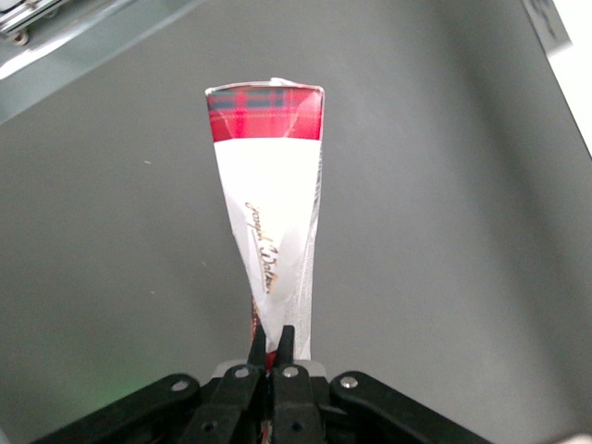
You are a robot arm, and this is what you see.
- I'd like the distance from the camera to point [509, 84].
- Point [509, 84] sits about 587 millimetres away.
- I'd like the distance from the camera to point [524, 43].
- Point [524, 43] sits about 579 millimetres away.
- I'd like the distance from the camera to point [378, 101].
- Point [378, 101] sits about 599 millimetres away.
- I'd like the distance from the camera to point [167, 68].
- Point [167, 68] sits about 609 millimetres away.
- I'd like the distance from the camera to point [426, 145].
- Point [426, 145] sits about 603 millimetres away.
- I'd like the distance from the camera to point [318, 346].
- Point [318, 346] sits about 651 millimetres away.
